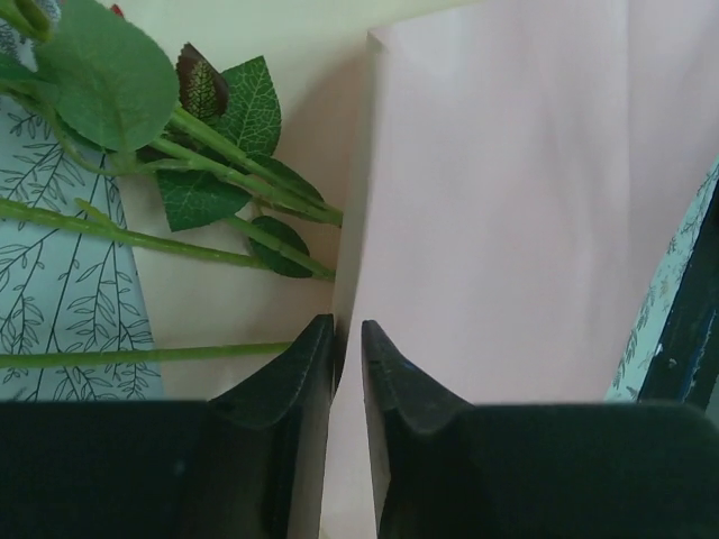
Q: How far back from the lens is the point at (401, 27)? Answer in m.
A: 0.192 m
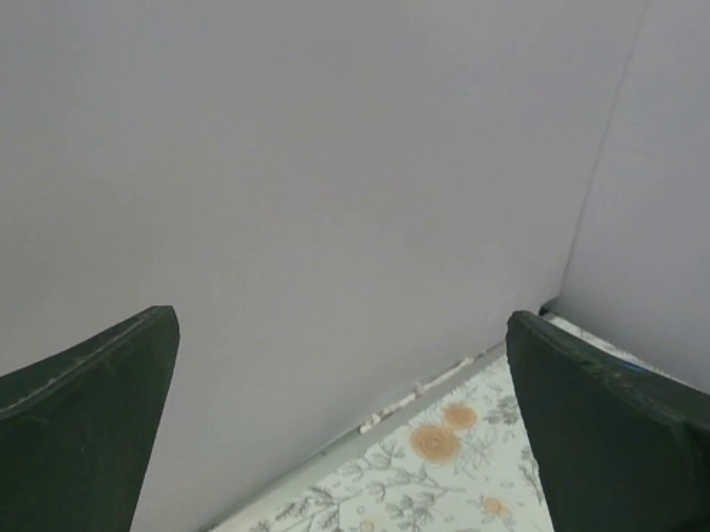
Q: How far back from the lens is the point at (382, 38)? Answer in m.
A: 0.329 m
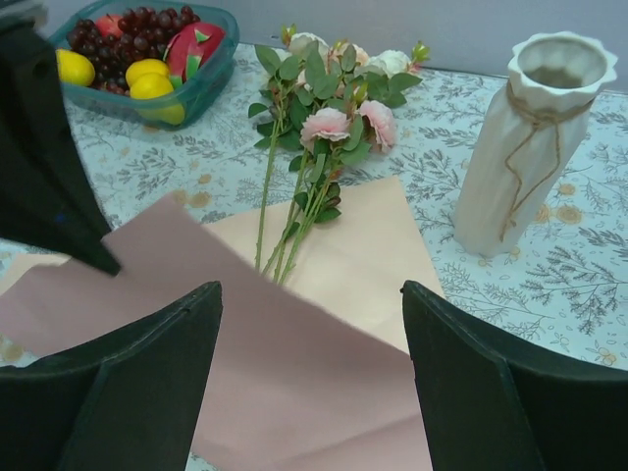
Q: How far back from the lens is the point at (430, 109)? Answer in m.
A: 0.595 m
